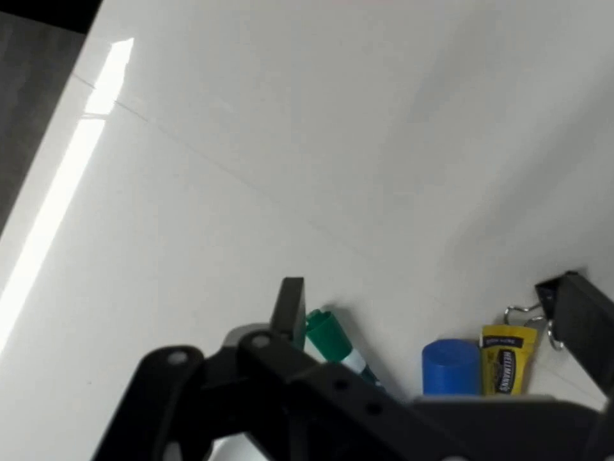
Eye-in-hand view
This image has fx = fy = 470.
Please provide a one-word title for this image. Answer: Workspace
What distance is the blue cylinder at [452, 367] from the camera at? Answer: 22.0 centimetres
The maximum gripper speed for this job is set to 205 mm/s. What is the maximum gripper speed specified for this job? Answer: 205 mm/s
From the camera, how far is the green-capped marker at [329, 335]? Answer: 24.0 centimetres
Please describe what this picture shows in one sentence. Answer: A black robotic gripper is positioned above a glossy white surface on which a green-capped marker, a blue cylindrical object, a yellow packet and a black binder clip can be seen.
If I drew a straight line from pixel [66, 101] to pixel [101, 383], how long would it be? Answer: 16.2 centimetres
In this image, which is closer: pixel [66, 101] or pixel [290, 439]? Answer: pixel [290, 439]
